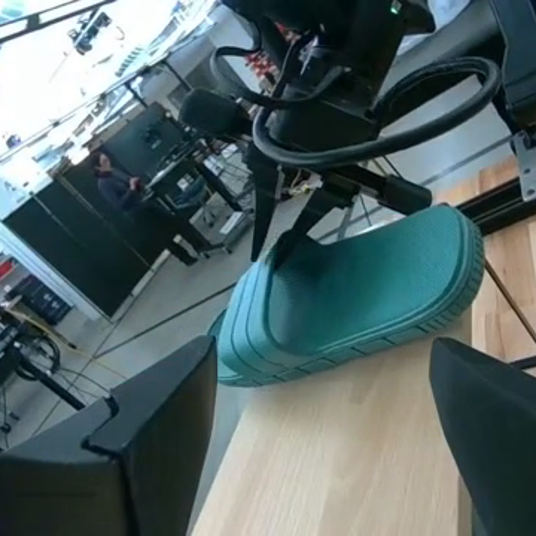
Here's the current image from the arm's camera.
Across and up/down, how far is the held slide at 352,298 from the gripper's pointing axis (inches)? right by 1.5 inches, down by 3.0 inches
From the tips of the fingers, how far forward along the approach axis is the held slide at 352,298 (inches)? 8.5 inches
